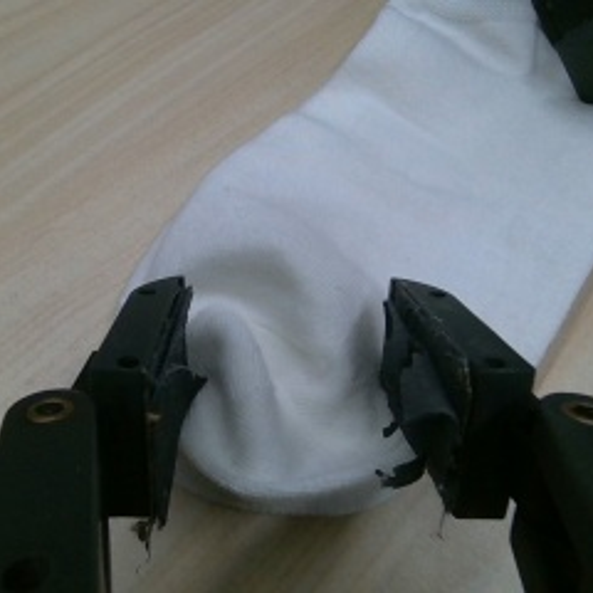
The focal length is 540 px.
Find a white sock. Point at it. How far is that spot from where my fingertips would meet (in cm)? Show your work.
Where the fingertips would meet: pixel (288, 332), depth ~ 11.4 cm
White sock: pixel (443, 176), depth ~ 13.3 cm
Forward = object depth - fingertip depth = 13.3 - 11.4 = 1.9 cm
Right of the fingertips ~ 4.0 cm
Down from the fingertips ~ -3.7 cm
Straight-line distance = sqrt(forward**2 + right**2 + down**2) = sqrt(1.9**2 + 4.0**2 + (-3.7)**2) = 5.8 cm
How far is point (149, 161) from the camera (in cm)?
14.3
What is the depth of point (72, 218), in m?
0.13
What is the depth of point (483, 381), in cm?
6.8
